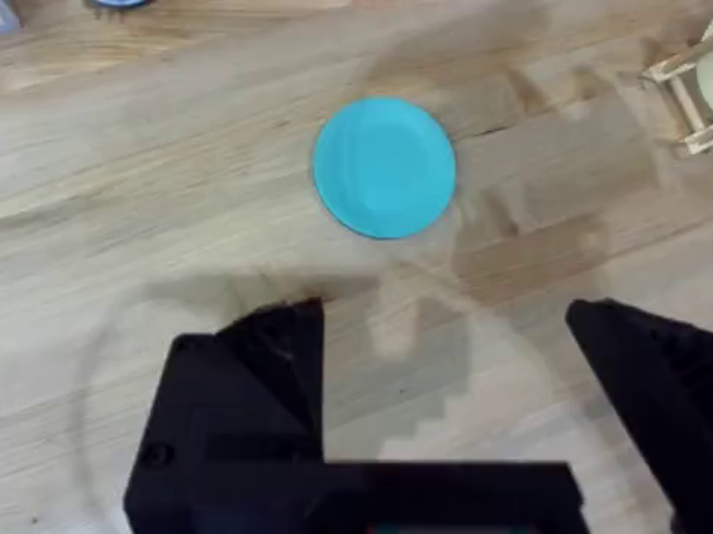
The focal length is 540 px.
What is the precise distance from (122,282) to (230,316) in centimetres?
8.4

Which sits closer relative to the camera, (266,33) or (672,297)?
(266,33)

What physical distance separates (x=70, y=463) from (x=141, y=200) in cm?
19.6

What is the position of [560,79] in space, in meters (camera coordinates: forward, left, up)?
(0.481, -0.176, 0.162)

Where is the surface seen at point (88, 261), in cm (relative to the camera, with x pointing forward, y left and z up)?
(38.8, 19.8, 0.4)

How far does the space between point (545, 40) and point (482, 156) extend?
0.12m

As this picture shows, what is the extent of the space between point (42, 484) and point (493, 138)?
0.43 m

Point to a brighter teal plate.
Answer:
(383, 168)

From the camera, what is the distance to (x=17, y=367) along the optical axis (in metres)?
0.37

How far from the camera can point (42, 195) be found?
38.8 centimetres

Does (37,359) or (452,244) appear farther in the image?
(452,244)

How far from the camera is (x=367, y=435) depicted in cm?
41.1

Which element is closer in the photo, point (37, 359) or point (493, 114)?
point (37, 359)

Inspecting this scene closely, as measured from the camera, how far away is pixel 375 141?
437 millimetres

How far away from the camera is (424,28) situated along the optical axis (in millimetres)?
463

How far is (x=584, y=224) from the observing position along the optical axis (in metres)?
0.47

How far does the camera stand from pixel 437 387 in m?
0.43

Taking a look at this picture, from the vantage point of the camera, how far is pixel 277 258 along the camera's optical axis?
0.41m

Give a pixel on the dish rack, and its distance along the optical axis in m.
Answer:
[692,97], 0.490 m
